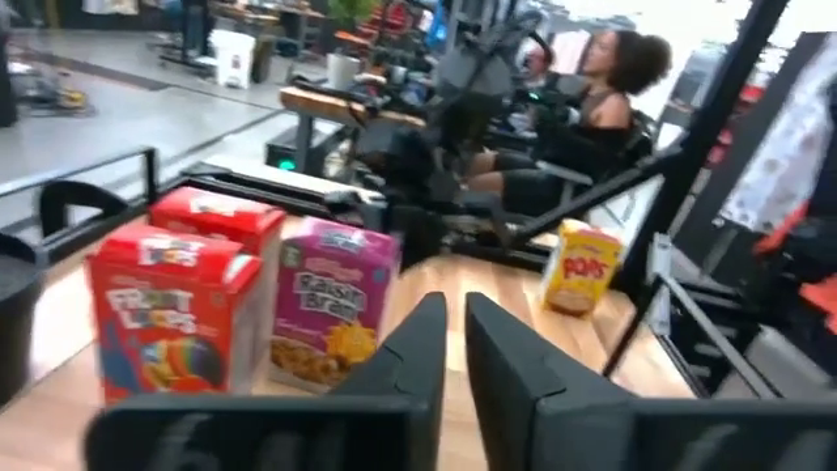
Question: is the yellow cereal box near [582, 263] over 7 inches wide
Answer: No.

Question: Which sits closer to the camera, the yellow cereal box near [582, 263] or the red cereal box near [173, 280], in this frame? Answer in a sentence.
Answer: The red cereal box is closer.

